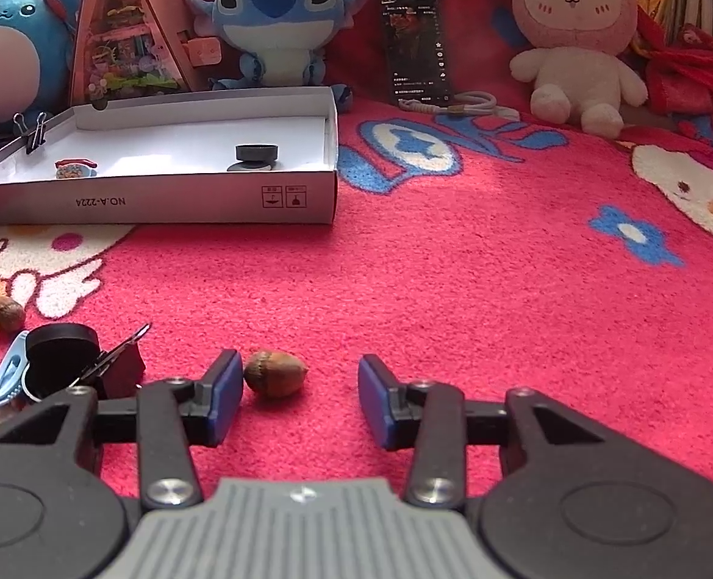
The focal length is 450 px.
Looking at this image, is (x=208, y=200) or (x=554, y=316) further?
(x=208, y=200)

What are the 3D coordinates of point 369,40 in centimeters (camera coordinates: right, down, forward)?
(2.4, -31.1, 51.2)

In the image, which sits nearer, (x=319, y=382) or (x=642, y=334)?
(x=319, y=382)

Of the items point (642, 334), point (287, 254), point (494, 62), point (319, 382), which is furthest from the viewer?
point (494, 62)

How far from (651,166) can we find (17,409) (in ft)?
1.694

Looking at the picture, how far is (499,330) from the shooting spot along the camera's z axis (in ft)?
0.662

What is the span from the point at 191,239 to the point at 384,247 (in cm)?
11.5

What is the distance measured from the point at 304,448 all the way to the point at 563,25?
0.531 metres

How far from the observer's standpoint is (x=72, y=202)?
0.831 ft

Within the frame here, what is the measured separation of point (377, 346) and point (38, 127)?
398 millimetres

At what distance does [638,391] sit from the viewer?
6.70 inches

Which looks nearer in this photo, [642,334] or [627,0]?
[642,334]

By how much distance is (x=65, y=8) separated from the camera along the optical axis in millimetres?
394

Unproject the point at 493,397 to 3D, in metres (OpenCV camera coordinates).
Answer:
(0.055, 0.043, 0.172)

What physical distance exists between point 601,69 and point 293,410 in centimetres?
51.6

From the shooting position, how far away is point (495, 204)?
30.5 cm

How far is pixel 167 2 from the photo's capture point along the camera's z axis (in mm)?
428

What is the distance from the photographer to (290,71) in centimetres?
45.6

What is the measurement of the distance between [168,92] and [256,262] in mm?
342

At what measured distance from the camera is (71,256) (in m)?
0.237

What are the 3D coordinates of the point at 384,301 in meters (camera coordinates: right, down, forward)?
(0.014, 0.006, 0.220)

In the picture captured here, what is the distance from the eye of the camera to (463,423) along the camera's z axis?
0.082 metres

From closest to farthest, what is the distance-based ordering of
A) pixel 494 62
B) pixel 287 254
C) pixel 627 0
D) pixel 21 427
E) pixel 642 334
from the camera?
pixel 21 427
pixel 642 334
pixel 287 254
pixel 627 0
pixel 494 62
